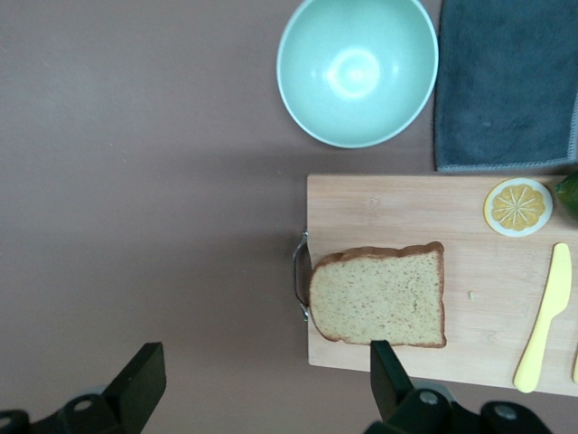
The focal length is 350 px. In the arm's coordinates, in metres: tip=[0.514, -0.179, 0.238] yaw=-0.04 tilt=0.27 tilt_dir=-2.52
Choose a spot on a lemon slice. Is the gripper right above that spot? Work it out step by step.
Lemon slice: at (518, 207)
Spot straight below the gripper: (324, 216)
Gap right in the image ≈ 0.188 m
Gap up in the image ≈ 0.020 m
Image right, in the arm's axes = (cos(yaw), sin(yaw)) = (cos(-0.04), sin(-0.04)) = (0.999, -0.040)
Image up, in the arm's axes = (-sin(yaw), cos(yaw)) = (0.040, 0.999)
Move = gap right × image right + gap up × image up = 0.188 × (0.999, -0.040) + 0.020 × (0.040, 0.999) = (0.189, 0.012) m
New position = tip + move = (0.514, -0.179) + (0.189, 0.012) = (0.703, -0.167) m
Length of the move = √(0.189² + 0.012²) = 0.189 m
Lined up (within 0.02 m)? 0.189 ≥ 0.02, so no
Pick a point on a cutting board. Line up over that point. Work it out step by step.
Cutting board: at (497, 273)
Spot straight below the gripper: (324, 216)
Gap right in the image ≈ 0.180 m
Gap up in the image ≈ -0.052 m
Image right, in the arm's axes = (cos(yaw), sin(yaw)) = (cos(-0.04), sin(-0.04)) = (0.999, -0.040)
Image up, in the arm's axes = (-sin(yaw), cos(yaw)) = (0.040, 0.999)
Move = gap right × image right + gap up × image up = 0.180 × (0.999, -0.040) + (-0.052) × (0.040, 0.999) = (0.178, -0.059) m
New position = tip + move = (0.514, -0.179) + (0.178, -0.059) = (0.692, -0.238) m
Length of the move = √(0.178² + (-0.059)²) = 0.188 m
Lined up before the move (within 0.02 m)? 0.188 ≥ 0.02, so no
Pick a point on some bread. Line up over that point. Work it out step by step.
Bread: at (370, 293)
Spot straight below the gripper: (324, 216)
Gap right in the image ≈ 0.054 m
Gap up in the image ≈ -0.078 m
Image right, in the arm's axes = (cos(yaw), sin(yaw)) = (cos(-0.04), sin(-0.04)) = (0.999, -0.040)
Image up, in the arm's axes = (-sin(yaw), cos(yaw)) = (0.040, 0.999)
Move = gap right × image right + gap up × image up = 0.054 × (0.999, -0.040) + (-0.078) × (0.040, 0.999) = (0.051, -0.080) m
New position = tip + move = (0.514, -0.179) + (0.051, -0.080) = (0.565, -0.259) m
Length of the move = √(0.051² + (-0.080)²) = 0.095 m
Lined up before the move (within 0.02 m)? 0.095 ≥ 0.02, so no
